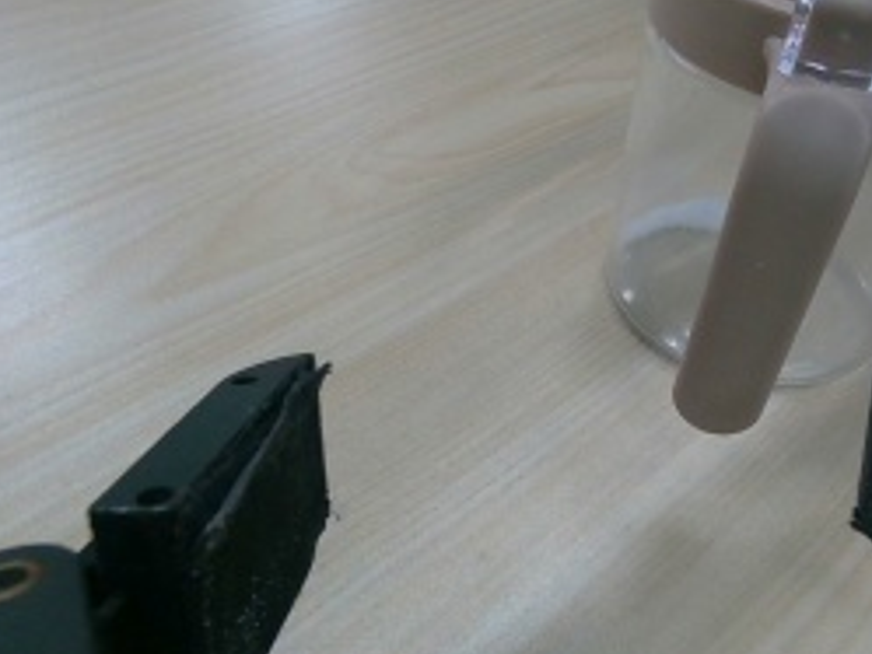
**Question:** If I add a logo on one half, which half makes it overlap the beige handle at 814,134, right or left?
**Answer:** right

**Question:** To set a cup down as far from the jug at 856,40 as possible, which side of the image should it go on, right or left?
**Answer:** left

